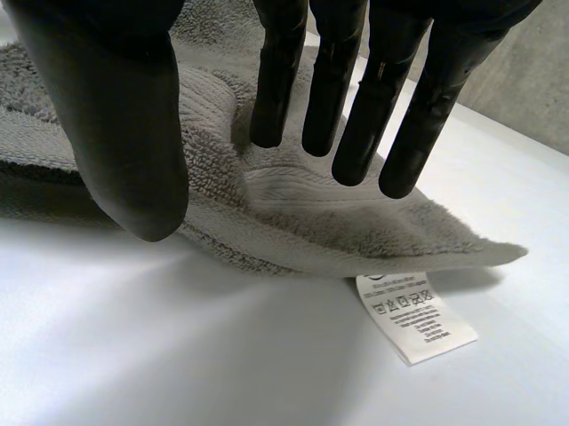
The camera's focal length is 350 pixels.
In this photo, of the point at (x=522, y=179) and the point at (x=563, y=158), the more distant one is the point at (x=563, y=158).
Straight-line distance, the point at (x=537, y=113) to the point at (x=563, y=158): 92 mm.
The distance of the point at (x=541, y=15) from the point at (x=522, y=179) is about 320 mm.
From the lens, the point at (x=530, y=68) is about 581 mm away.
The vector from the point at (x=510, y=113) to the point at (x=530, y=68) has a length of 74 mm.
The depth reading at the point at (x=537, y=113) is 588 mm.
